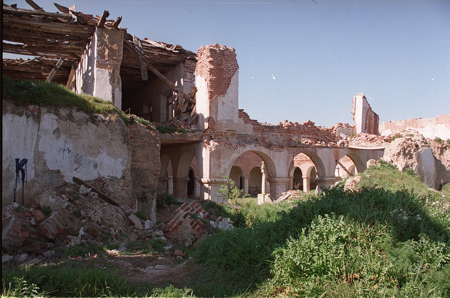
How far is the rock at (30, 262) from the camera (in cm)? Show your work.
Endpoints: (20, 264), (41, 260)
True size ≈ 33.6 cm
Size in pixels = √((41 − 20)² + (264 − 260)²) = 21 px
Focal length ≈ 340 px
Depth = focal length × true size ÷ size in pixels = 340 × 33.6 ÷ 21 = 544.0 cm
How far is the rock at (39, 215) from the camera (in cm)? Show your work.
Endpoints: (35, 209), (42, 221)
True size ≈ 26.3 cm
Size in pixels = √((42 − 35)² + (221 − 209)²) = 14 px
Depth = focal length × true size ÷ size in pixels = 340 × 26.3 ÷ 14 = 638.7 cm
